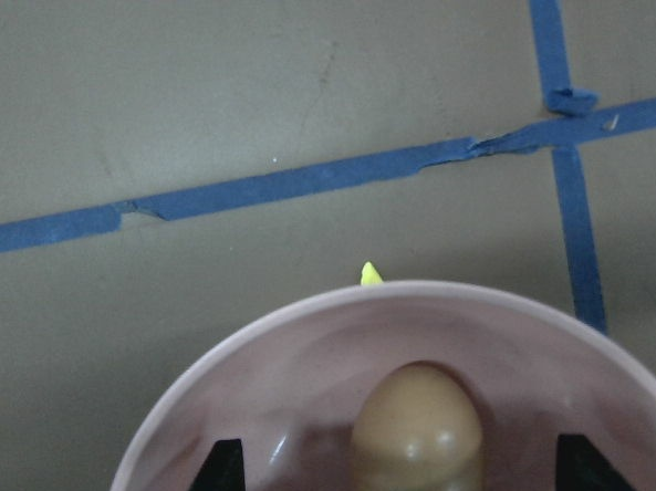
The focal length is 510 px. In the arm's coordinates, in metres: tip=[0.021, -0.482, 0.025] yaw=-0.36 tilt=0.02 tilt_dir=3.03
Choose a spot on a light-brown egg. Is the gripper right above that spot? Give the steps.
Light-brown egg: pixel (416, 437)
Spot straight below the gripper: (396, 450)
Gap right in the picture ~ 0.006 m
Gap up in the picture ~ 0.007 m
Picture right, in the arm's axes = (cos(yaw), sin(yaw)) = (cos(-0.36), sin(-0.36)) = (0.936, -0.352)
Picture up, in the arm's axes = (-sin(yaw), cos(yaw)) = (0.352, 0.936)
Move = gap right * picture right + gap up * picture up = 0.006 * (0.936, -0.352) + 0.007 * (0.352, 0.936) = (0.008, 0.004) m
Target = tip + move = (0.021, -0.482) + (0.008, 0.004) = (0.029, -0.478) m
Distance to move = sqrt(0.008**2 + 0.004**2) = 0.009 m
Lined up (within 0.02 m)? 0.009 < 0.02, so yes
